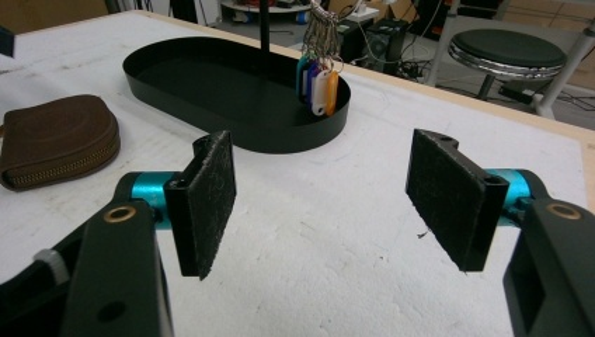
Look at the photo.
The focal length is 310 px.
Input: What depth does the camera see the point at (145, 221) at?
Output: 7 cm.
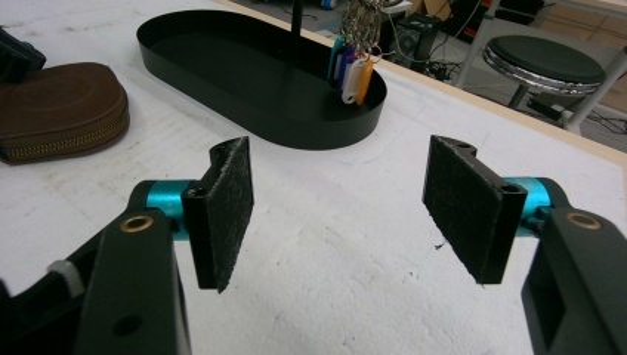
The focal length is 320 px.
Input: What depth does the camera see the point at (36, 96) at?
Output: 25 cm.
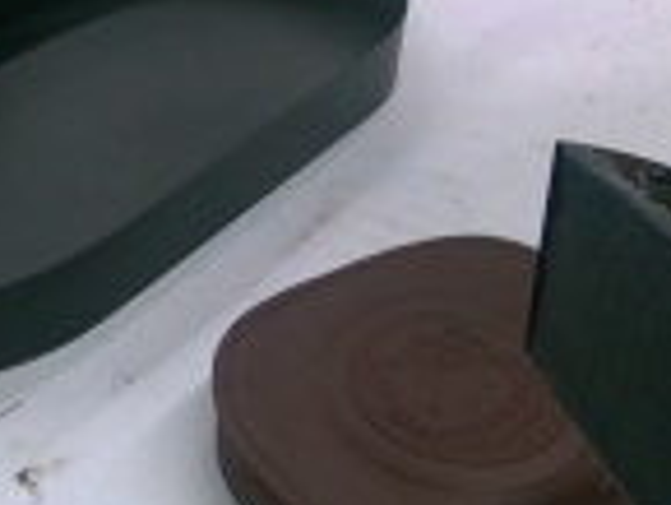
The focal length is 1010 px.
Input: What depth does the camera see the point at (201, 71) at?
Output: 40 cm.
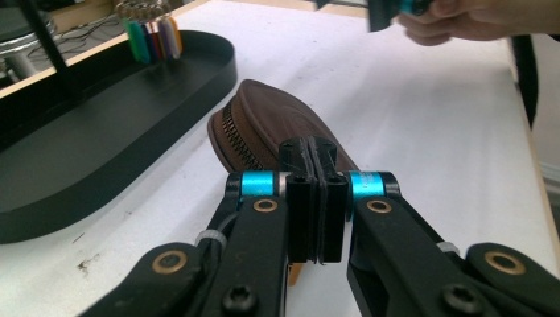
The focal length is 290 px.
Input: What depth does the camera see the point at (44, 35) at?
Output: 26 cm.
